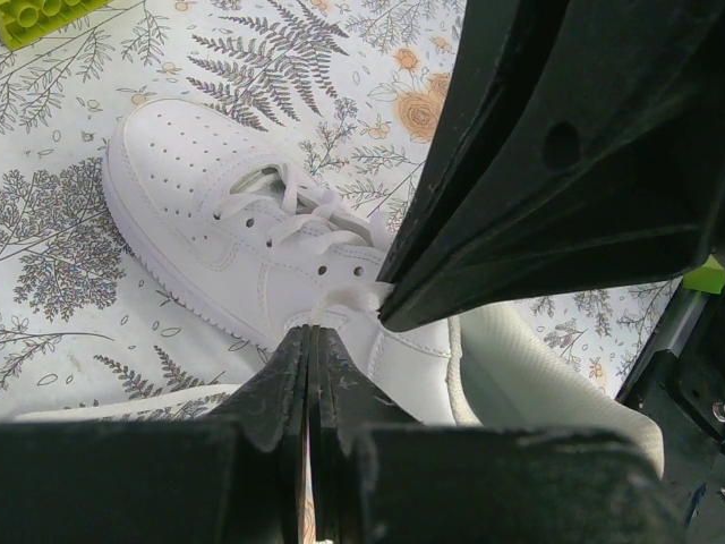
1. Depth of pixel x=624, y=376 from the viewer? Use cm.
35.2 cm.
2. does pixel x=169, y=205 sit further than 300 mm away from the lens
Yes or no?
No.
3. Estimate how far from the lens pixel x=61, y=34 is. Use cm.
28.5 cm.
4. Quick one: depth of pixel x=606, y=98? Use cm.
7.1 cm.
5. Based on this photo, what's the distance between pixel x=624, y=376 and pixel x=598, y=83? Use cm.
33.2 cm.
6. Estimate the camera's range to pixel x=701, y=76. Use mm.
71 mm.
